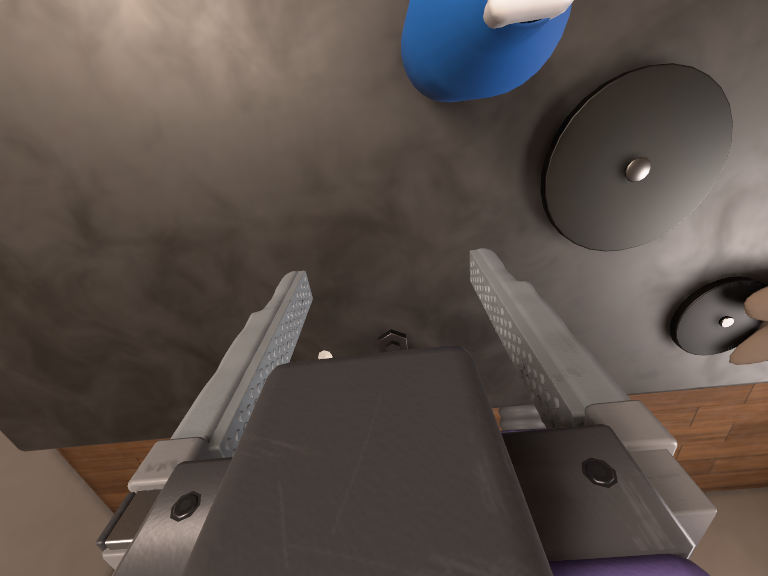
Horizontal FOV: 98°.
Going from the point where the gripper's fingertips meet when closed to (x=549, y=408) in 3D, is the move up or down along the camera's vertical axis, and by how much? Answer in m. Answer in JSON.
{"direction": "down", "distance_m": 0.038}

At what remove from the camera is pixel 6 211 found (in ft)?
0.945

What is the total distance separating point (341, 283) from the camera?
0.321 metres

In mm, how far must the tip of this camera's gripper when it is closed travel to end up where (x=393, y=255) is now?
142

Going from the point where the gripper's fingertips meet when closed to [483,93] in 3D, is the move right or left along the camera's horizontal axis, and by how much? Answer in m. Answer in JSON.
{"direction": "right", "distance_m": 0.045}

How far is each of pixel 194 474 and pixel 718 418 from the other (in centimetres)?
209.0

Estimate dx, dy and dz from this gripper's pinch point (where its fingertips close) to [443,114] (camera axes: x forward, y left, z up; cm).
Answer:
(8.6, -4.3, 12.6)

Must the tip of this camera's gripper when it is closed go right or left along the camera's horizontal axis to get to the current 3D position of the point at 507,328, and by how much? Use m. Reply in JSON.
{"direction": "right", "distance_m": 0.040}

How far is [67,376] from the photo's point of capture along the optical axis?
0.376 metres

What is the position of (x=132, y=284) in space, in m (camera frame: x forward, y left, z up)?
(0.321, 0.242, 0.003)

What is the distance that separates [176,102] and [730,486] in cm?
261.7

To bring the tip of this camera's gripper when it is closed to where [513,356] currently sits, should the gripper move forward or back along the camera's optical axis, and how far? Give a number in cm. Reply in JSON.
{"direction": "back", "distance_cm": 5.7}

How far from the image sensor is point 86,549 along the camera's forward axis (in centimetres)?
160.7

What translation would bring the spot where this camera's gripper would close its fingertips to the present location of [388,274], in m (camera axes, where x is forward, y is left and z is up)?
(0.149, -0.002, 0.006)

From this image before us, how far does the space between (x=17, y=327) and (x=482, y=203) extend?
0.480 metres

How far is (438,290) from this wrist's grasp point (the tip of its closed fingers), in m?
0.165

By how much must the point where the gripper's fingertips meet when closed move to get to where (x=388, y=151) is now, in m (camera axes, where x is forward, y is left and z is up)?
(0.098, -0.001, 0.102)

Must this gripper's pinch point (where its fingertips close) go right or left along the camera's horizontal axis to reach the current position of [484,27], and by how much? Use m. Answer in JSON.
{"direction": "right", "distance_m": 0.034}

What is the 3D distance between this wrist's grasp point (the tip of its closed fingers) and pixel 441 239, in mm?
146

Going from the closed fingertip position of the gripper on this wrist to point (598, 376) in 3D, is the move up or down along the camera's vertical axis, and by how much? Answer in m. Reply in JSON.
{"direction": "down", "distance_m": 0.028}
